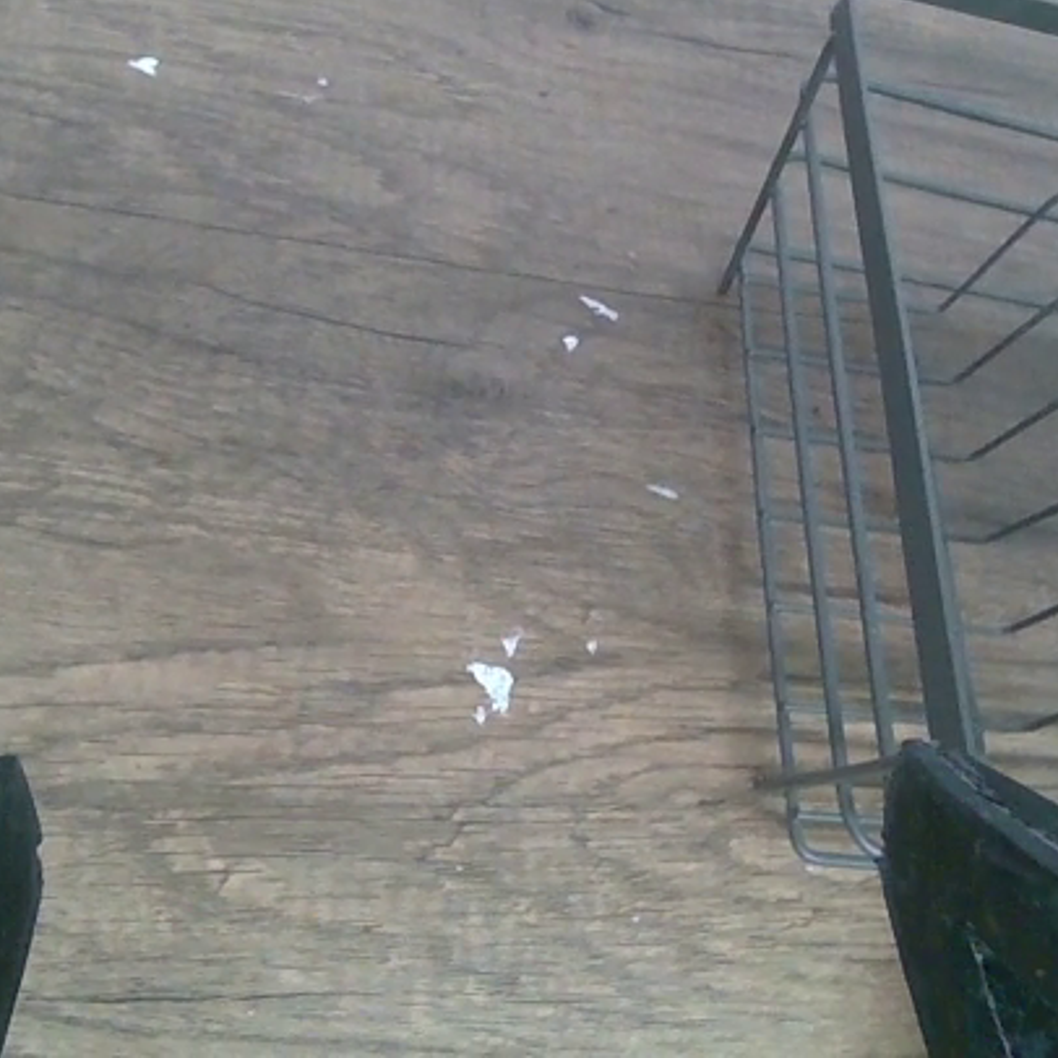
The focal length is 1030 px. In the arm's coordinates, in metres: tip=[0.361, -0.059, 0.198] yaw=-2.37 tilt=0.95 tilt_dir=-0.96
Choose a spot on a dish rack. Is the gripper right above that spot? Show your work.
Dish rack: pixel (1001, 277)
Spot straight below the gripper: (301, 923)
Offset right in the picture ≈ 0.265 m
Offset up in the picture ≈ 0.238 m
Picture right, in the arm's axes = (cos(yaw), sin(yaw)) = (cos(-2.37), sin(-2.37)) = (-0.717, -0.697)
Picture up, in the arm's axes = (-sin(yaw), cos(yaw)) = (0.697, -0.717)
Move = offset right × picture right + offset up × picture up = 0.265 × (-0.717, -0.697) + 0.238 × (0.697, -0.717) = (-0.024, -0.355) m
New position = tip + move = (0.361, -0.059) + (-0.024, -0.355) = (0.337, -0.414) m
Distance to move = √((-0.024)² + (-0.355)²) = 0.356 m
Lined up (within 0.02 m)? 0.356 ≥ 0.02, so no
